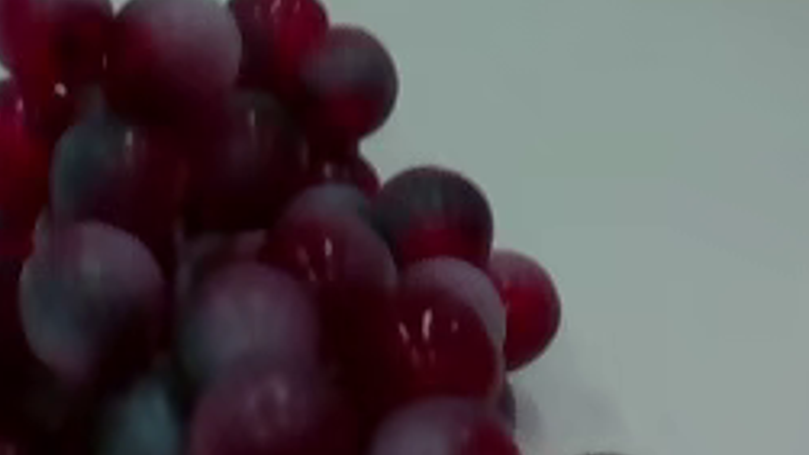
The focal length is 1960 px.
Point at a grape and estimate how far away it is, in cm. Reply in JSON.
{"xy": [95, 295], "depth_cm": 24.5}
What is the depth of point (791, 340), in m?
0.329
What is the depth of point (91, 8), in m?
0.273
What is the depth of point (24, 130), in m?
0.272
